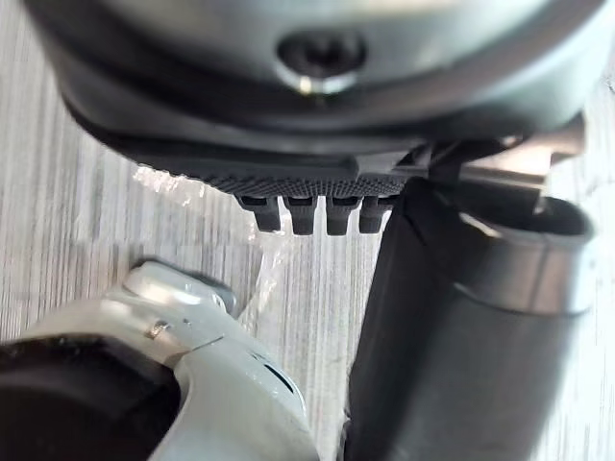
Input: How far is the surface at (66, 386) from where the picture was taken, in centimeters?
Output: Roughly 10.6 cm.
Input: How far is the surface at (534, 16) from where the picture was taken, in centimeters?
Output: Roughly 3.9 cm.
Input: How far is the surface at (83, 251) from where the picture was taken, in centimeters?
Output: Roughly 52.2 cm.
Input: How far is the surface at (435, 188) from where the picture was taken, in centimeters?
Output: Roughly 5.5 cm.
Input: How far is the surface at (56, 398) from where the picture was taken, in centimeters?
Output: Roughly 10.1 cm.
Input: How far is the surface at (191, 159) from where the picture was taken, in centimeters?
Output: Roughly 6.0 cm.
